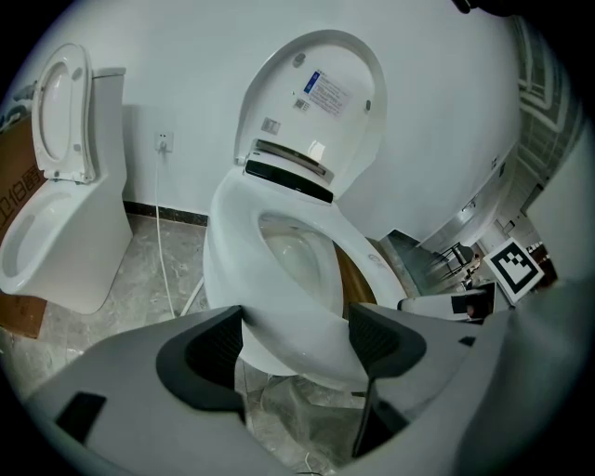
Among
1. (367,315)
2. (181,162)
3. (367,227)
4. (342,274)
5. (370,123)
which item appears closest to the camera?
(367,315)

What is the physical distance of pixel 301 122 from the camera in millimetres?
352

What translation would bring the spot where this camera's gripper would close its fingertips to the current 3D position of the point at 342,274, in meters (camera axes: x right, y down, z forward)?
(0.289, 0.182, 0.748)

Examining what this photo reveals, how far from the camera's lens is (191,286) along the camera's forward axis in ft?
1.729

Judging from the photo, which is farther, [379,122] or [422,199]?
[422,199]

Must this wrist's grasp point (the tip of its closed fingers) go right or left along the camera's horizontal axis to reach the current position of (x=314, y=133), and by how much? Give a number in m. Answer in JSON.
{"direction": "right", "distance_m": 0.051}

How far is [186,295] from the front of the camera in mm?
497

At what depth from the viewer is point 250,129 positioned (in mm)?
331

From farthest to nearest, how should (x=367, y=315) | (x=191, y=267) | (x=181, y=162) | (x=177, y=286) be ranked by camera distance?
1. (x=191, y=267)
2. (x=177, y=286)
3. (x=181, y=162)
4. (x=367, y=315)

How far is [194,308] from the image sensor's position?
483 millimetres

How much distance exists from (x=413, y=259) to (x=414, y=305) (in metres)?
1.480

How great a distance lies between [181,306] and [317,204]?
0.678 m

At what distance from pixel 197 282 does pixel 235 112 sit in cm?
70.7

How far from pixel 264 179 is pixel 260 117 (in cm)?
18.6

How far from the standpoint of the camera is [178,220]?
660 millimetres

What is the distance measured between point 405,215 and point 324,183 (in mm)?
967

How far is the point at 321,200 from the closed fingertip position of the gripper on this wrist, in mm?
386

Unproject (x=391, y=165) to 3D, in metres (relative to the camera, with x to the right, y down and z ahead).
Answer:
(0.523, -0.394, 0.633)

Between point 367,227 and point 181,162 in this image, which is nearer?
point 181,162

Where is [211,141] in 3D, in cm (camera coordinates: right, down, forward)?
(-31.8, -36.3, 42.1)

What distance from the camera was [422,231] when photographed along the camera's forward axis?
1.295 metres

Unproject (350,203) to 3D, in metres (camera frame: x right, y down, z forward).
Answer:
(0.325, -0.210, 0.805)

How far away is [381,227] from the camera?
1066 mm

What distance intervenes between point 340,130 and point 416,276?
124.3cm

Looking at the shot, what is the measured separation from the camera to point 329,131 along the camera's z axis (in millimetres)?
385

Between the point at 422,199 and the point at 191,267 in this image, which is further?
the point at 422,199

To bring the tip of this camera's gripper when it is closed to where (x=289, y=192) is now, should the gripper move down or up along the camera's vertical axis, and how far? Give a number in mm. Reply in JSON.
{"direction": "up", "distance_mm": 183}
